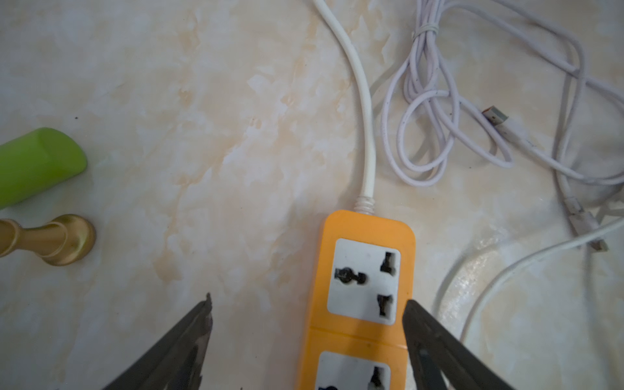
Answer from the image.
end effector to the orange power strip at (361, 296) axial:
0.8 centimeters
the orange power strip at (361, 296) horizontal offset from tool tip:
2.4 centimeters right
